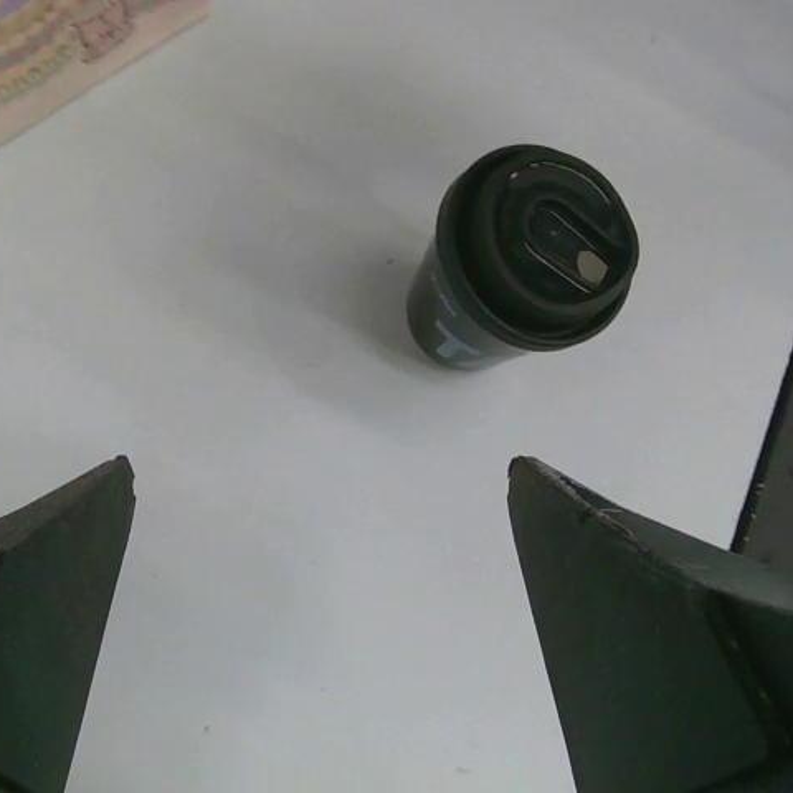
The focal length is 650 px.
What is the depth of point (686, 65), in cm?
43.9
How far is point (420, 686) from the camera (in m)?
0.315
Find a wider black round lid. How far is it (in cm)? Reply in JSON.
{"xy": [554, 248], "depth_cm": 26.0}
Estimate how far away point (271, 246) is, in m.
0.355
